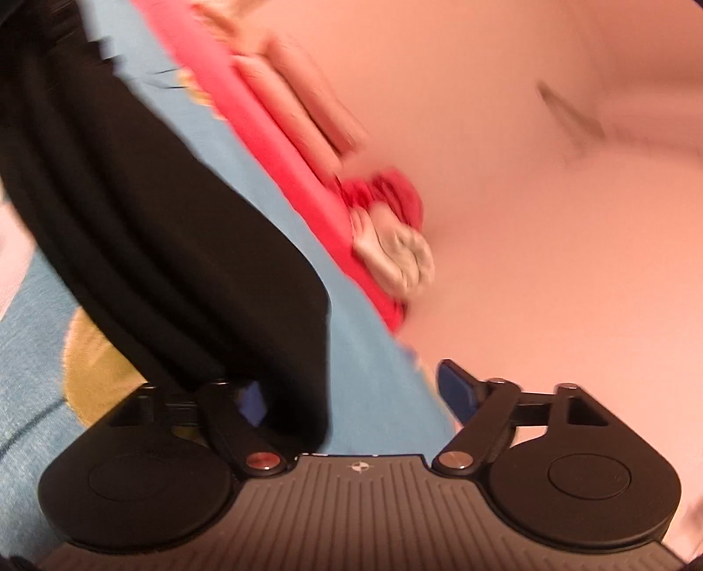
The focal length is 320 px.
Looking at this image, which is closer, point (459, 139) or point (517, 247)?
point (517, 247)

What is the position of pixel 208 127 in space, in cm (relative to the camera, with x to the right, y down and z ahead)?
(-15.8, -16.6, 29.0)

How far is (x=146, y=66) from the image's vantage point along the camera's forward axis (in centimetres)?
21.7

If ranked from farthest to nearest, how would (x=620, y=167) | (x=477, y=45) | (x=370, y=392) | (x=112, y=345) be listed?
(x=477, y=45) → (x=620, y=167) → (x=370, y=392) → (x=112, y=345)

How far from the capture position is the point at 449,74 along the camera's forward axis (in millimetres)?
1300

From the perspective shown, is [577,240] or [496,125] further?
[496,125]

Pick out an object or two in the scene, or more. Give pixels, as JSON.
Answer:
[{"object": "pants", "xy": [176, 246]}]

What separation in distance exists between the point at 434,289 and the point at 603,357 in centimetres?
66.3

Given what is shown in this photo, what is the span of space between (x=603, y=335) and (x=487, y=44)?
57.64 inches

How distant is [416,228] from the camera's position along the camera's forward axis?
4.745ft

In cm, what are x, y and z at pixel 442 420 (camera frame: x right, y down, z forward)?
(12.9, 20.9, 46.5)

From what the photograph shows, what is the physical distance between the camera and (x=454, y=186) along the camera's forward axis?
1532mm

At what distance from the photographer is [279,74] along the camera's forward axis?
84.8 cm

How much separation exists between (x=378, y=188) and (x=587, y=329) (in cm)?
96.4

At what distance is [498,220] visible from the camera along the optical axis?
4.208ft

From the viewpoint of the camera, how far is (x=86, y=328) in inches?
3.31

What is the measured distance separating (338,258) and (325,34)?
1.15 meters

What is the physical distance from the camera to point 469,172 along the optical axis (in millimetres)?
1507
